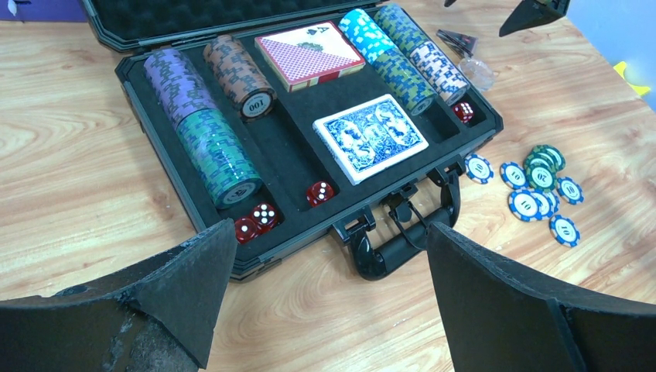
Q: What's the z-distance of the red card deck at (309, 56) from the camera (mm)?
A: 321 millimetres.
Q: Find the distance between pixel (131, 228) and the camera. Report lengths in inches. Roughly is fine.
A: 10 inches.
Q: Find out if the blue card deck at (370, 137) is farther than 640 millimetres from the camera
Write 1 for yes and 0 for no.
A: 0
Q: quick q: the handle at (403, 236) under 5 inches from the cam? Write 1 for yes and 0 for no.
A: 0
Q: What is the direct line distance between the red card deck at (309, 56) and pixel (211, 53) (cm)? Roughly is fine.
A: 9 centimetres.
